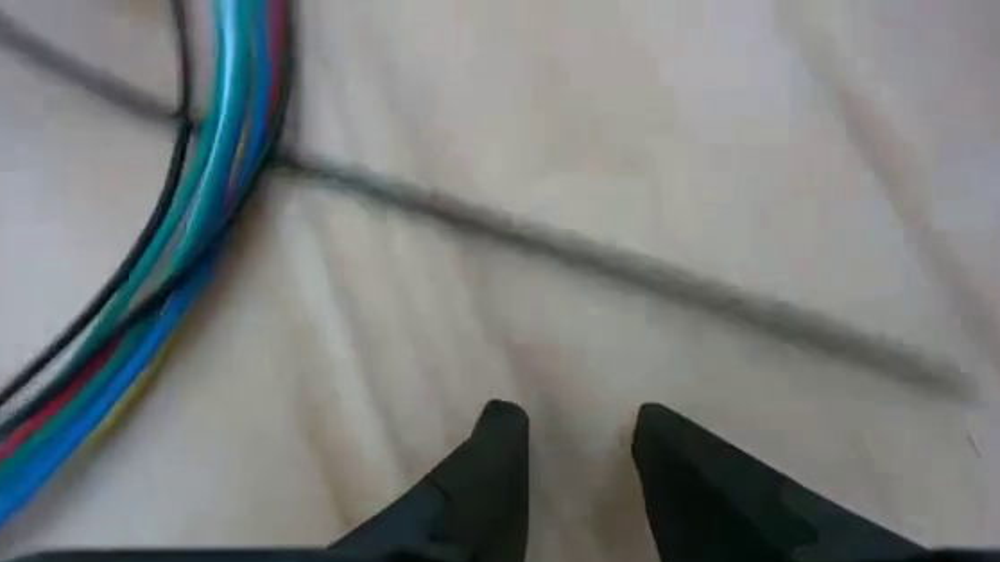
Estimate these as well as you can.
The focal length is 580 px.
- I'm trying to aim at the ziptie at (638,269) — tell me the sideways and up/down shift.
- right: 0.7 cm and up: 3.1 cm
